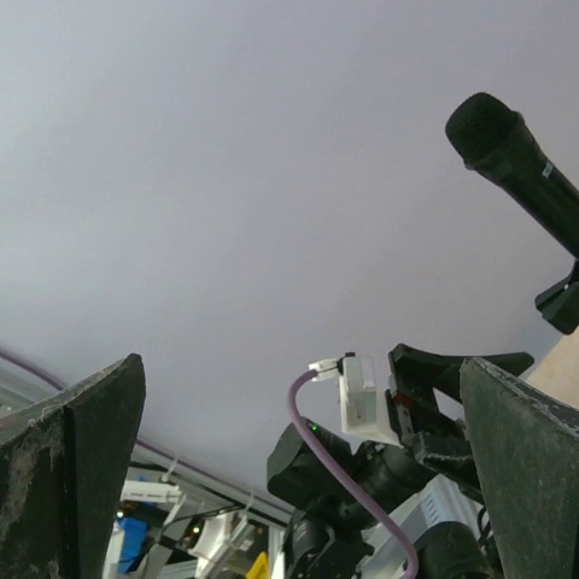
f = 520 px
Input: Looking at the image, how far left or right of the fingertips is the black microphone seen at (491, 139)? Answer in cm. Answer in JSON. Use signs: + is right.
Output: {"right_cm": 12.4}
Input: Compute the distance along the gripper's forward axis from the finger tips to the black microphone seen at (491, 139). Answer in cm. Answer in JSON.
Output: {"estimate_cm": 22.7}
